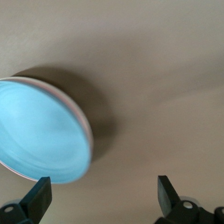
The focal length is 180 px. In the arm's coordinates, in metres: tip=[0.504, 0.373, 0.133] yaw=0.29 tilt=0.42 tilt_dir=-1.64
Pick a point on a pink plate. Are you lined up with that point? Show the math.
Pink plate: pixel (78, 111)
Spot straight below the gripper: (122, 109)
Error right in the picture: about -0.061 m
Error up in the picture: about 0.008 m
Picture right, in the arm's axes = (cos(yaw), sin(yaw)) = (cos(0.29), sin(0.29)) = (0.958, 0.286)
Picture up, in the arm's axes = (-sin(yaw), cos(yaw)) = (-0.286, 0.958)
Move = error right * picture right + error up * picture up = -0.061 * (0.958, 0.286) + 0.008 * (-0.286, 0.958) = (-0.061, -0.010) m
Target = tip + move = (0.504, 0.373) + (-0.061, -0.010) = (0.443, 0.363) m
Length of the move = sqrt((-0.061)^2 + (-0.010)^2) = 0.062 m
Lined up (within 0.02 m)? 0.062 >= 0.02, so no
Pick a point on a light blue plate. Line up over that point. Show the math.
Light blue plate: pixel (27, 133)
Spot straight below the gripper: (122, 109)
Error right in the picture: about -0.159 m
Error up in the picture: about -0.046 m
Picture right, in the arm's axes = (cos(yaw), sin(yaw)) = (cos(0.29), sin(0.29)) = (0.958, 0.286)
Picture up, in the arm's axes = (-sin(yaw), cos(yaw)) = (-0.286, 0.958)
Move = error right * picture right + error up * picture up = -0.159 * (0.958, 0.286) + (-0.046) * (-0.286, 0.958) = (-0.139, -0.090) m
Target = tip + move = (0.504, 0.373) + (-0.139, -0.090) = (0.365, 0.283) m
Length of the move = sqrt((-0.139)^2 + (-0.090)^2) = 0.166 m
Lined up before the move (within 0.02 m)? 0.166 >= 0.02, so no
